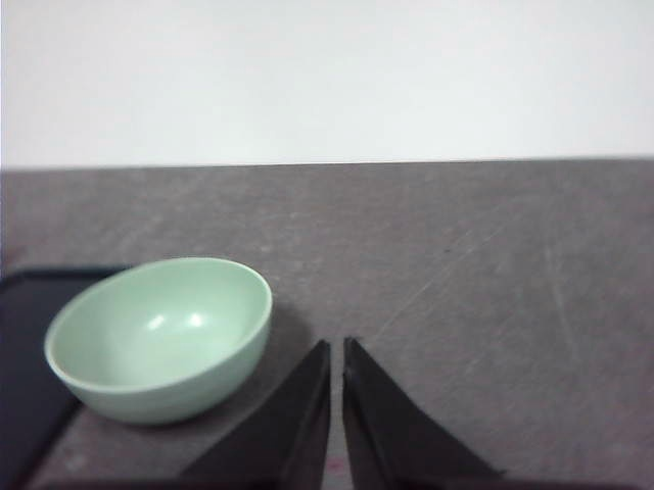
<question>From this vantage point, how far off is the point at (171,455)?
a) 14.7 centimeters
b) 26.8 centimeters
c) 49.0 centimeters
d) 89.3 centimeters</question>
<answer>b</answer>
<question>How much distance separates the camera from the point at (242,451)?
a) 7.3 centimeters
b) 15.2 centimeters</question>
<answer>a</answer>
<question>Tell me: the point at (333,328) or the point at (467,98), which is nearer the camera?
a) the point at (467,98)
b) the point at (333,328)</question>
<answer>b</answer>
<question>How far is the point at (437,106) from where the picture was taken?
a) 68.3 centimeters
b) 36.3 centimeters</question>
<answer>a</answer>
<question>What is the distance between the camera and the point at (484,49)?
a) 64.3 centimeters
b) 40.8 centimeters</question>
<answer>a</answer>
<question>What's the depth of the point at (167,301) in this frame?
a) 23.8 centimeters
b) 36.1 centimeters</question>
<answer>b</answer>
